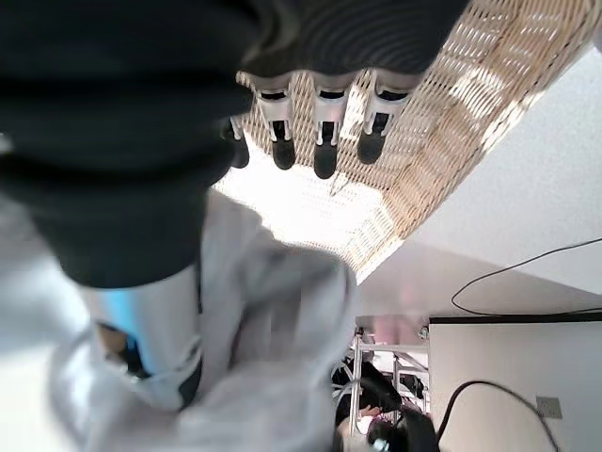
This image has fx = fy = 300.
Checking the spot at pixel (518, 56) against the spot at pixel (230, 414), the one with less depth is the spot at pixel (230, 414).
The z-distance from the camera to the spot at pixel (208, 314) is 12cm.
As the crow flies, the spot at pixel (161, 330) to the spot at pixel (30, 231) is 9cm.
